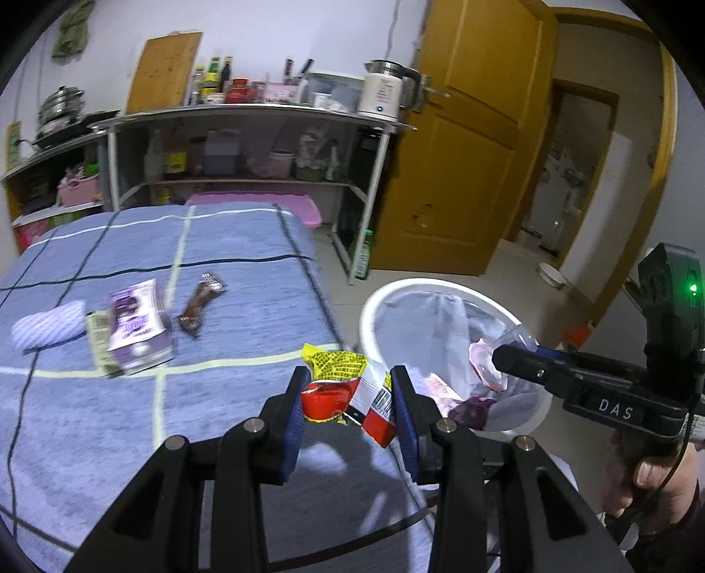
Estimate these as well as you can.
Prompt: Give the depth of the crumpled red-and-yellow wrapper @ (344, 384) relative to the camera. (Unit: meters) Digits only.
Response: 0.107

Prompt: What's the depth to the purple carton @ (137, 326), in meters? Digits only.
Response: 0.163

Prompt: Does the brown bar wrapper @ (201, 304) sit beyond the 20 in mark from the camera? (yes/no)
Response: No

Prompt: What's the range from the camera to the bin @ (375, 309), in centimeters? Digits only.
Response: 29.1

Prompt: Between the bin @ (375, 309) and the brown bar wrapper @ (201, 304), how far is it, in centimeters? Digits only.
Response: 17.8

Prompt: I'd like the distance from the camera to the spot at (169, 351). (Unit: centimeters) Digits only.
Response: 18.1

